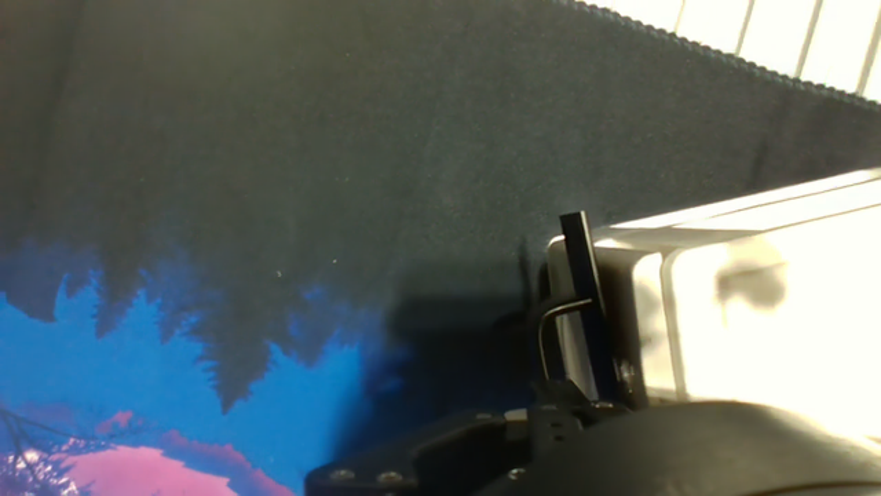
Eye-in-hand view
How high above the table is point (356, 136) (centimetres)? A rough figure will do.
0 centimeters

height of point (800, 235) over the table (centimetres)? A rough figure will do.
20 centimeters

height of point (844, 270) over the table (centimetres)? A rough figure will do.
20 centimeters

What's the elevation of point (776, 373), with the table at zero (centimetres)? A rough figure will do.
20 centimeters

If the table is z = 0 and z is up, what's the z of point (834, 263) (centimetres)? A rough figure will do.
20 centimeters

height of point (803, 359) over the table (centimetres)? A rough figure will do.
19 centimeters

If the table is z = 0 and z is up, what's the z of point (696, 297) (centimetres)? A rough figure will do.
19 centimeters

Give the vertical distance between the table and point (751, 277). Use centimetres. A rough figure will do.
20 centimeters

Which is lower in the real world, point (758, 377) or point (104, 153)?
Point (104, 153)

